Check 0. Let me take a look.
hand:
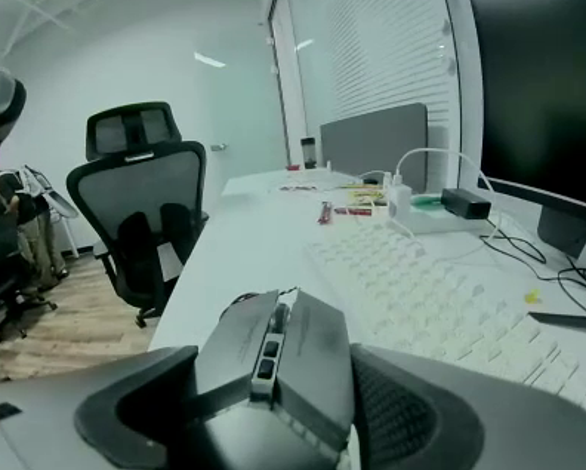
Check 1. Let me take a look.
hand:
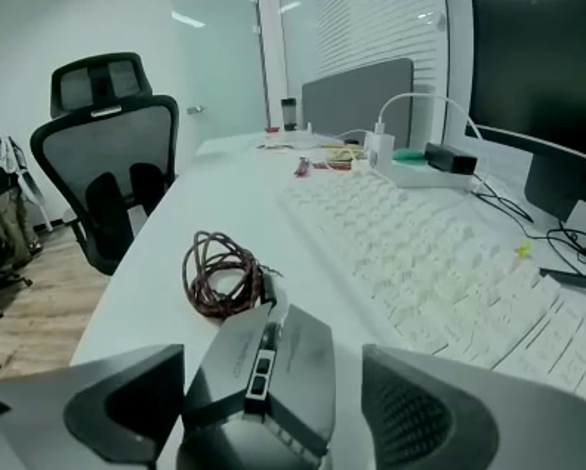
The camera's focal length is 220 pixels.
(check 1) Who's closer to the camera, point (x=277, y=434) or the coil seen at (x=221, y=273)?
point (x=277, y=434)

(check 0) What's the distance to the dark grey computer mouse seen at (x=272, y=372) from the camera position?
approx. 7.0 centimeters

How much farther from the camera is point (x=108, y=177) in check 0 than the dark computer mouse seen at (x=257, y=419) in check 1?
53.7 centimeters

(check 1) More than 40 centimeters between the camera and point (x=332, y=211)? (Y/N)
N

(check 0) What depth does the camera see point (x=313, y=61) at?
approx. 115.0 centimeters

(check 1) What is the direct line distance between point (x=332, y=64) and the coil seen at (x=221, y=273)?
approx. 100.4 centimeters

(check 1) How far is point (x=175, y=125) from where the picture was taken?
approx. 73.9 centimeters

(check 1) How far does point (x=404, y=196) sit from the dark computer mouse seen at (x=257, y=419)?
approx. 24.6 centimeters

